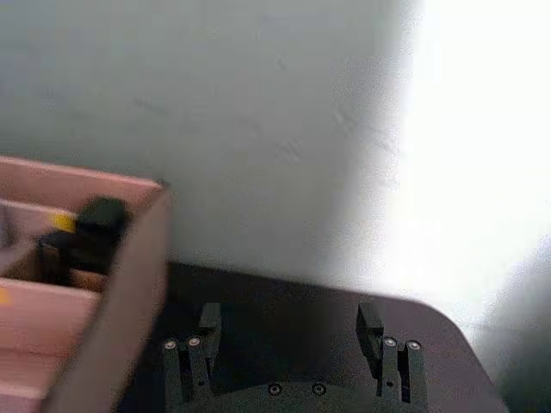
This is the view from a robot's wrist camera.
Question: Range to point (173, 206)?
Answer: I'd say 40.5 centimetres.

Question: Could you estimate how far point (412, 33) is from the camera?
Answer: It's roughly 31.3 centimetres from the lens.

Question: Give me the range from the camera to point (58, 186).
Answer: I'd say 30.0 centimetres.

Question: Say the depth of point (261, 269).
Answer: That's 43.9 centimetres.

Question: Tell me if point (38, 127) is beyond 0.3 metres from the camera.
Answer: yes

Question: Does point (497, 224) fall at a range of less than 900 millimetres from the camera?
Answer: yes

